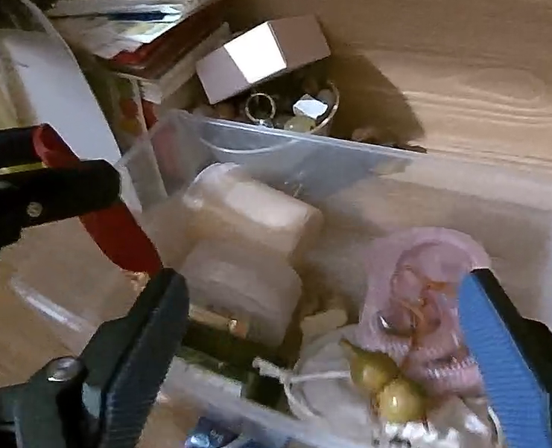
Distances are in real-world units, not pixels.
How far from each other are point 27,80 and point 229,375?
29.4 centimetres

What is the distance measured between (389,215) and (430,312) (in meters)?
0.112

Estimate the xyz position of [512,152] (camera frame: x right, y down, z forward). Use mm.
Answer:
(187, -53, 326)

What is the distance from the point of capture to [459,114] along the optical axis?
0.327 meters

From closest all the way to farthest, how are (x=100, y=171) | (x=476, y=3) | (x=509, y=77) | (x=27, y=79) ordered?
(x=100, y=171)
(x=476, y=3)
(x=509, y=77)
(x=27, y=79)

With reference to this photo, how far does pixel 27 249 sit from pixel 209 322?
224 millimetres

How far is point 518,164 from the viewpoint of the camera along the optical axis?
0.329 meters

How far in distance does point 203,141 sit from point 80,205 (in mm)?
164

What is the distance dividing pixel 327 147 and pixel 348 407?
148 millimetres

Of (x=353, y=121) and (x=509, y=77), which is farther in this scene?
(x=353, y=121)

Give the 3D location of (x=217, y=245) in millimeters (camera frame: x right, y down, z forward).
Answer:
(-30, 11, 236)

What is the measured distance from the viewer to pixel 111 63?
0.940 feet

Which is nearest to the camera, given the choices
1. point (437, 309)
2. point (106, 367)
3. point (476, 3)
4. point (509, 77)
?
point (106, 367)

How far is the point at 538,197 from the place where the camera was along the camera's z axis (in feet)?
0.709

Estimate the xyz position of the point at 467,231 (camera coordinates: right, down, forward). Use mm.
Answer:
(114, 6, 260)

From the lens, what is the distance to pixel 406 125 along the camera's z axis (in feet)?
1.160

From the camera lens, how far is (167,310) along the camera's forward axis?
10.2 cm

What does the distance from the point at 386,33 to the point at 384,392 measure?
254 mm

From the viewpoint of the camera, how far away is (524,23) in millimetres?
253

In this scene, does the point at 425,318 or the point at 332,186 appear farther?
the point at 332,186

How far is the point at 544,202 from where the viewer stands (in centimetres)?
21.6

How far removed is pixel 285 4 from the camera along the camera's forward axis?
32.5 cm

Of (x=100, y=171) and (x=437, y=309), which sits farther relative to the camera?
(x=437, y=309)
